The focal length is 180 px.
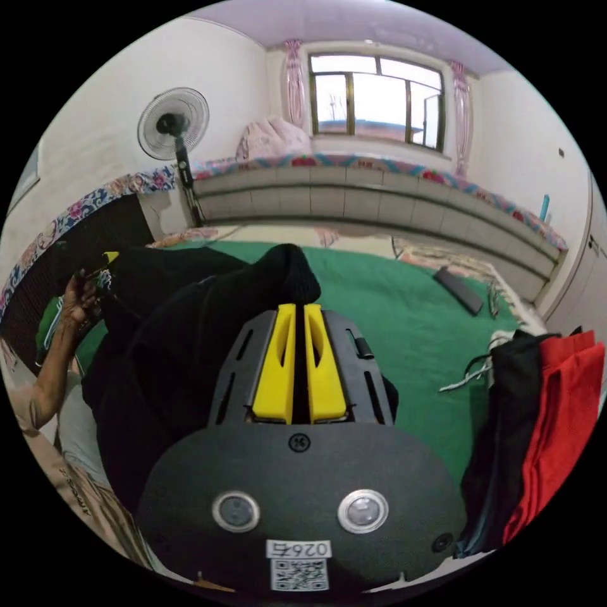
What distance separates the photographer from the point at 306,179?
121.0 centimetres

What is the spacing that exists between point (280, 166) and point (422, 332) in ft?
4.94

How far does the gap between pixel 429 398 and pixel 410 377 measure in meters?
0.07

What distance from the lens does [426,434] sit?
26.0 centimetres

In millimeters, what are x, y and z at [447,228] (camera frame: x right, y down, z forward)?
(1175, -655, 1110)

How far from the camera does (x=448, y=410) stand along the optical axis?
0.929 feet

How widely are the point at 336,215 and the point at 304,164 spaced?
0.49 meters

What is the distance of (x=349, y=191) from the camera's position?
1.19m

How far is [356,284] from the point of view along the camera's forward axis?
582 millimetres

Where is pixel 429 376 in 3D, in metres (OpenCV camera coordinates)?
(0.294, 0.162, 0.346)

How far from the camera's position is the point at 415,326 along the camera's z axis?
17.62 inches

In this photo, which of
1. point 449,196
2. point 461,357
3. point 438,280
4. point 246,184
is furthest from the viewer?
point 246,184

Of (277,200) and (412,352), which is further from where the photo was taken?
(277,200)

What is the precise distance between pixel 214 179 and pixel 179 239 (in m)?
0.82

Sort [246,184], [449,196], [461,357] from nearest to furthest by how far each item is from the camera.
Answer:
[461,357] < [449,196] < [246,184]

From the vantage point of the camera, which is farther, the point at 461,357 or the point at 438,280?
the point at 438,280

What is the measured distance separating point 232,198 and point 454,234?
2.02m

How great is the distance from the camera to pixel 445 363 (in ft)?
1.18

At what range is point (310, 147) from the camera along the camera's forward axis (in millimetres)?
2277

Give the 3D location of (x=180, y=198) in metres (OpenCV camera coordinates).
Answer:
(-1.374, -1.192, 1.455)

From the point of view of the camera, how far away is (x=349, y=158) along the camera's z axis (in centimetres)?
100.4

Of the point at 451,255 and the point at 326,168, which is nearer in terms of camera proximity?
the point at 451,255

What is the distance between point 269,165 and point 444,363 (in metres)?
1.68
